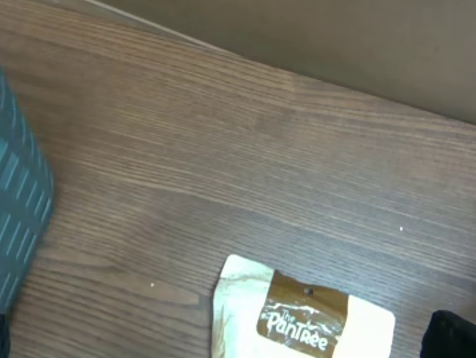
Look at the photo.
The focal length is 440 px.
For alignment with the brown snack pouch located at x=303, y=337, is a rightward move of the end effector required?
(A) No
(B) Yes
B
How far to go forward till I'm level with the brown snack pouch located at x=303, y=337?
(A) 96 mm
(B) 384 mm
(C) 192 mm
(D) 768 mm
C
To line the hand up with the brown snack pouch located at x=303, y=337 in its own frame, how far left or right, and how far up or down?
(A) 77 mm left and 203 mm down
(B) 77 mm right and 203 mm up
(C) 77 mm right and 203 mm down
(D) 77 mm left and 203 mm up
C
